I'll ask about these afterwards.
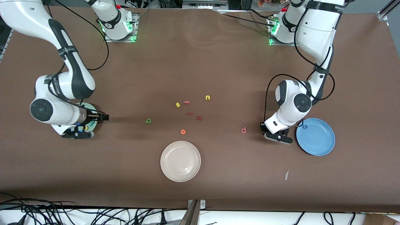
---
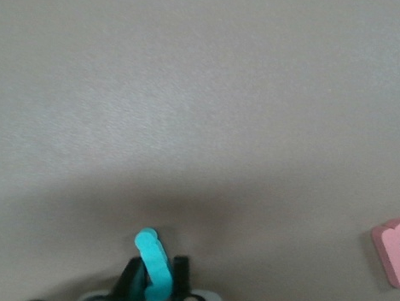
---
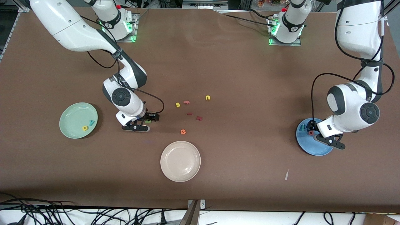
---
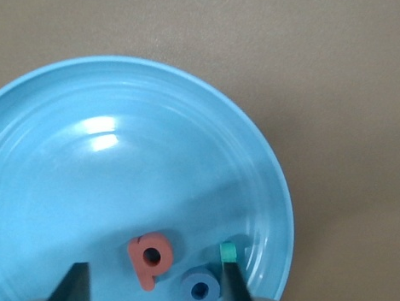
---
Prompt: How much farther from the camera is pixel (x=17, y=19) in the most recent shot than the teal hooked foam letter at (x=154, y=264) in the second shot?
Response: 0.042 metres

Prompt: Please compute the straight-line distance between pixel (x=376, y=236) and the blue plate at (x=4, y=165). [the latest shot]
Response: roughly 0.233 metres

